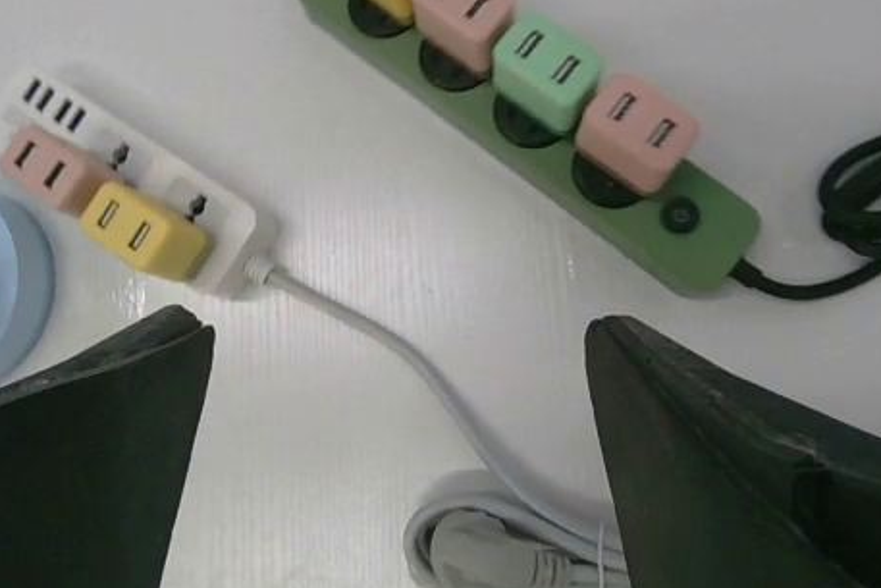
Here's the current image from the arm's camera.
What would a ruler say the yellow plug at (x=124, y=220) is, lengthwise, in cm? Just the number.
5
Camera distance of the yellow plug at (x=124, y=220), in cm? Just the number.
32
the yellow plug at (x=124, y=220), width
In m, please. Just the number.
0.03
